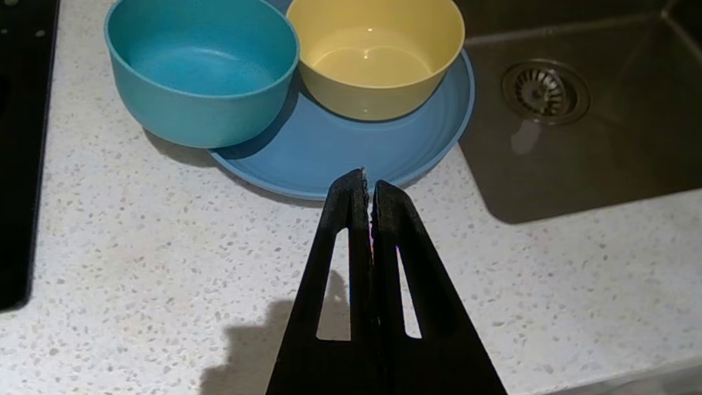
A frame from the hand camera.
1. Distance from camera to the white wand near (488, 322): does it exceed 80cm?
I don't see a white wand.
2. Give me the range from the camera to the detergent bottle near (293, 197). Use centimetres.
I can't see the detergent bottle here.
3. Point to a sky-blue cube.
This image doesn't seem to have a sky-blue cube in it.
